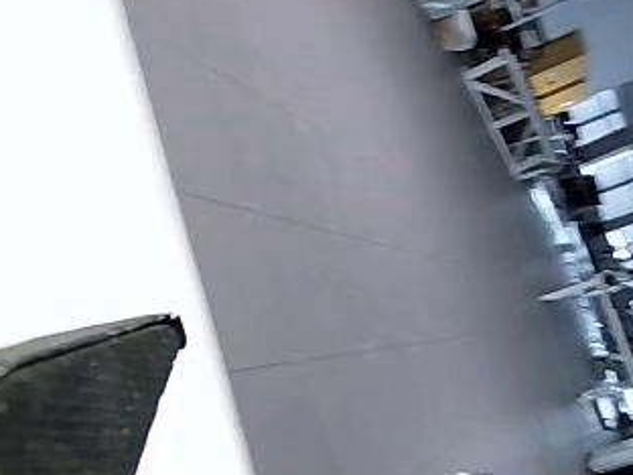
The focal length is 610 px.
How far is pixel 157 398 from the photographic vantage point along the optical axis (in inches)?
3.74

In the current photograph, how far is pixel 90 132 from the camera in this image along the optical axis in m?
0.44

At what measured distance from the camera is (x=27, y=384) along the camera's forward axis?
71 mm

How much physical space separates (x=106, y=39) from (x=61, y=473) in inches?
17.93

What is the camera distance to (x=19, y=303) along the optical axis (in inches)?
13.52

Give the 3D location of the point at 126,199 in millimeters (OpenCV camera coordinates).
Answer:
(-116, -22, 437)

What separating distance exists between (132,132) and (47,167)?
84 mm

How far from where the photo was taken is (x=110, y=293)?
39.1 centimetres

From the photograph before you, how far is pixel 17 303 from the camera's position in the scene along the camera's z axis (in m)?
0.34

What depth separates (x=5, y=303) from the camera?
0.34 meters

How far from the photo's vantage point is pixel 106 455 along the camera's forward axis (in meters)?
0.08

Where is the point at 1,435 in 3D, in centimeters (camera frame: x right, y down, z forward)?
(-3.0, 2.0, 6.8)

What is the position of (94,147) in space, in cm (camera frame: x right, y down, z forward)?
(-13.2, -5.4, 43.2)

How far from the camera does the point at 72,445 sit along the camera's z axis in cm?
7.8

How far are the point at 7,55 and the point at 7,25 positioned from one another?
22mm
